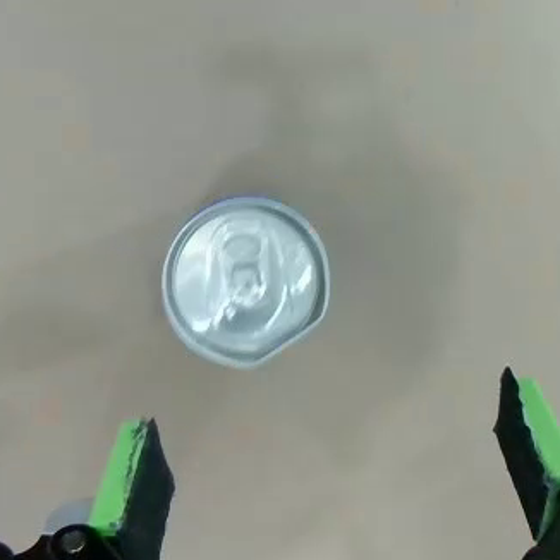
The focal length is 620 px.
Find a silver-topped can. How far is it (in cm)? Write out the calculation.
Location: (246, 265)
Endpoints: (172, 326), (315, 231)
Size in pixels = sqrt((315 - 172)^2 + (326 - 231)^2) = 172 px
Physical size: about 5.3 cm
Distance = focal length * physical size / size in pixels = 620 * 5.3 / 172 = 19.1 cm
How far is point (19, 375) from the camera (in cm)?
30.3
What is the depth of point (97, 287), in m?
0.31
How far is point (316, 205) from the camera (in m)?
0.32
